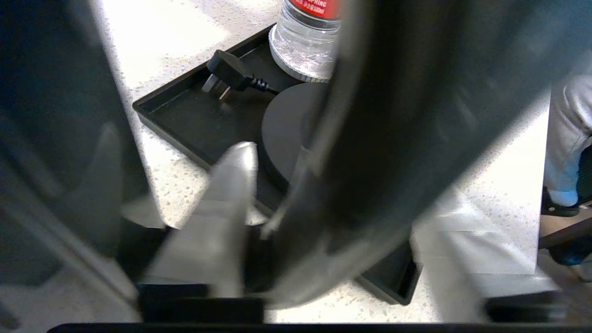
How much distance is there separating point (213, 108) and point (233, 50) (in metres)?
0.073

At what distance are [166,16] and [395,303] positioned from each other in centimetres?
34.6

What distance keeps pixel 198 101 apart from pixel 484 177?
0.282 meters

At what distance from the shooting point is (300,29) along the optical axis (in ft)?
0.895

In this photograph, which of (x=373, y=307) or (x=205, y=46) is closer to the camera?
(x=373, y=307)

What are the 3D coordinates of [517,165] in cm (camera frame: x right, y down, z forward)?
(23.5, -0.5, 31.6)

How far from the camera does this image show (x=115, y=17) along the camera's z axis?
0.300 meters

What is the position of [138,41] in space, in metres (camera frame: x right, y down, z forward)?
(-0.152, -0.125, 0.288)

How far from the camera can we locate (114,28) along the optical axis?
0.952 feet

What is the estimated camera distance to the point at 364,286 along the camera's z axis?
8.23 inches

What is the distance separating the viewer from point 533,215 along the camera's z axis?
28.4 cm

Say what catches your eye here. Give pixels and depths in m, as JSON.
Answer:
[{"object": "loose plug", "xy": [226, 74], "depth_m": 0.252}]

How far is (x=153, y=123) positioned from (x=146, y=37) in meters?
0.118

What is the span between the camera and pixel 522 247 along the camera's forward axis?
261 millimetres

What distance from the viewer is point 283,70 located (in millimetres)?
303

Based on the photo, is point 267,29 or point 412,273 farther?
point 267,29

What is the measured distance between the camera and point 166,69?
0.902 ft
